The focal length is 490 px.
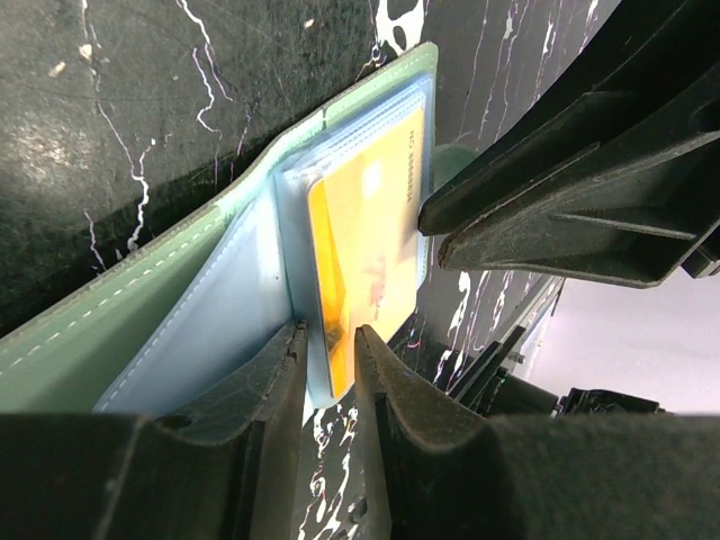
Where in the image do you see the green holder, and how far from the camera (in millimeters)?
(92, 338), 82 millimeters

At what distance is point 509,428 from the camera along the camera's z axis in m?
0.034

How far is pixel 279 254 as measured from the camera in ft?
0.403

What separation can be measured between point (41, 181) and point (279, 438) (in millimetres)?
61

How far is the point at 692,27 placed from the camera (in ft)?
0.478

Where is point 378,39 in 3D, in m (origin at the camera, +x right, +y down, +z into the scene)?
(0.005, -0.064, 0.137)

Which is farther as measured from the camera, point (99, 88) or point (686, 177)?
point (686, 177)

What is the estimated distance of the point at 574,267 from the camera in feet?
0.564

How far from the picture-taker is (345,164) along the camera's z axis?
0.401 ft

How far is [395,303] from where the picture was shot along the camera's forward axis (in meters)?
0.180

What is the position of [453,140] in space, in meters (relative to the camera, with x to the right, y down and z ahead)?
(0.039, -0.054, 0.207)

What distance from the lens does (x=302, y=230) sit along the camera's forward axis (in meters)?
0.119

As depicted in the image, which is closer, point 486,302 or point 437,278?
point 437,278

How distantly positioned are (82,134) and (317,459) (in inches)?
6.52

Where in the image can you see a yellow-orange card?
(368, 248)

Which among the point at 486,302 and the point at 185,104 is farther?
the point at 486,302

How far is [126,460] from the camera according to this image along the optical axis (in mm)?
34

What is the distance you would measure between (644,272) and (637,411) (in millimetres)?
296

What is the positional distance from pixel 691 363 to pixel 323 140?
69.4 cm
